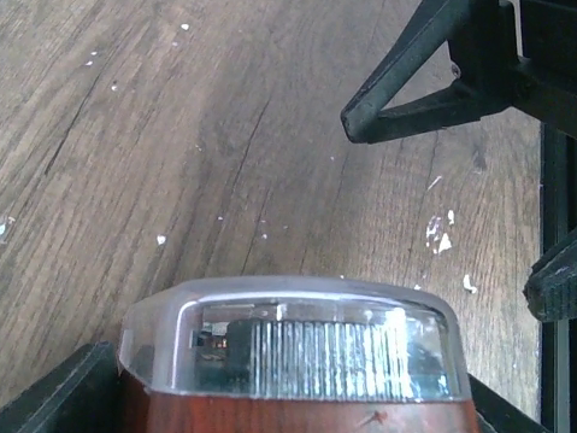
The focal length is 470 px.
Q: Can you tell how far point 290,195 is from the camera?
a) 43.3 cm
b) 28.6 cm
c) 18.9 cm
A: b
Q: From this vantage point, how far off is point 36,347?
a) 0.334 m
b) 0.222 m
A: b
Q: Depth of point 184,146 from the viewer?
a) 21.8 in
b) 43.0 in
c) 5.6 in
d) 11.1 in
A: d
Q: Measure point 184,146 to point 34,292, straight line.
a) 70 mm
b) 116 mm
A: b
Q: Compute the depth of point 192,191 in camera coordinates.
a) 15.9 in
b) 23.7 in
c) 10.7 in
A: c
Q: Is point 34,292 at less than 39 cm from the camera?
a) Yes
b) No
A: a
